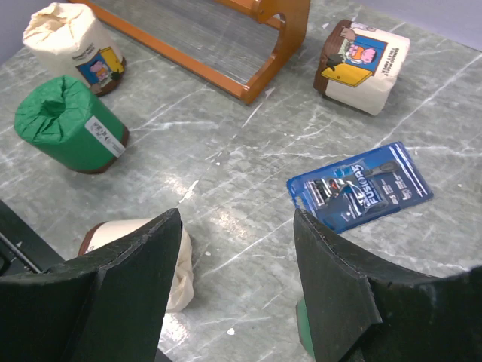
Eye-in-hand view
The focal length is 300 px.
Need to move the gripper away from the green-wrapped roll — which way sideways should it go?
right

For the green-wrapped roll to reach the blue packet, which vertical direction in the image does it need to move?
down

When the blue packet is moved to the green-wrapped roll, does it go right or left in the photo?
left

